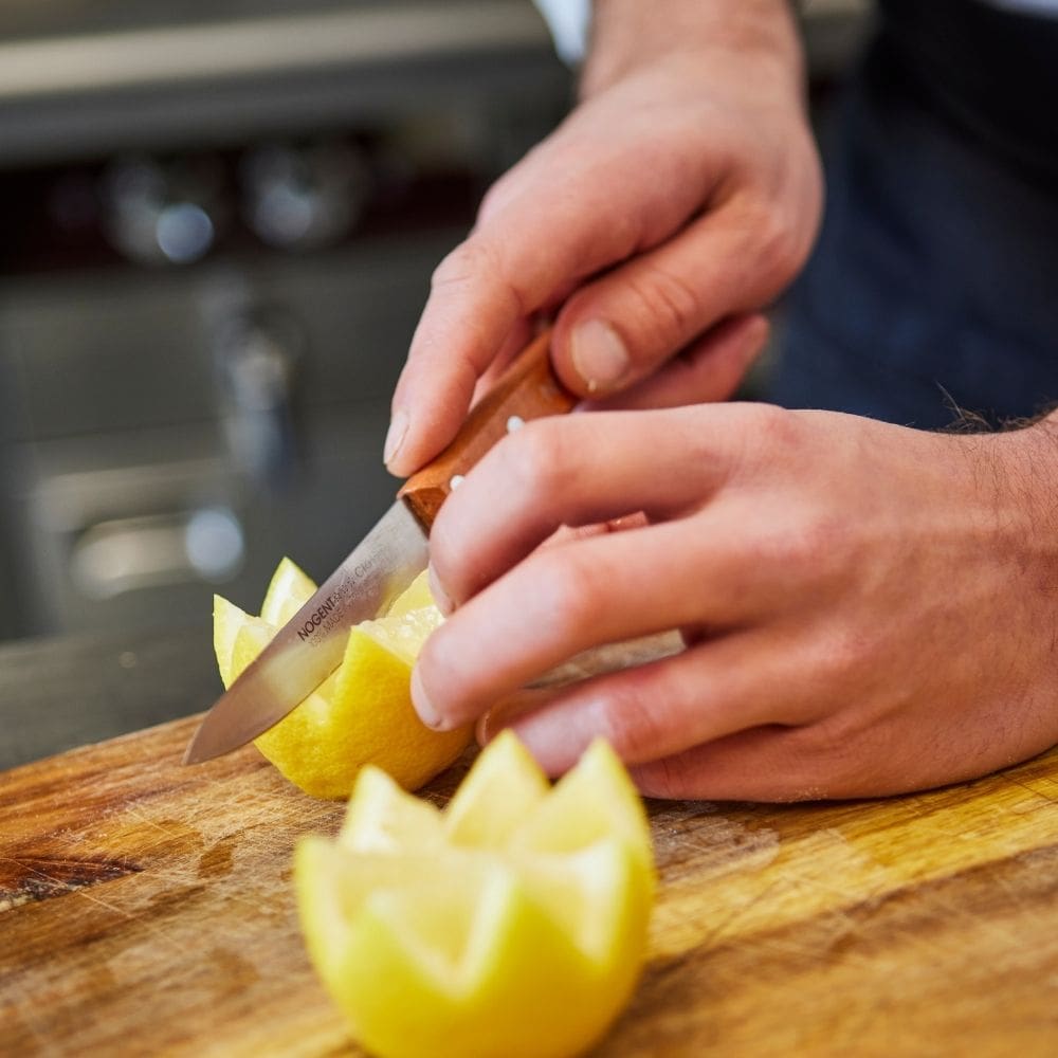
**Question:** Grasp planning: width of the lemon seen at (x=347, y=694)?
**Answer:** 0.064 m

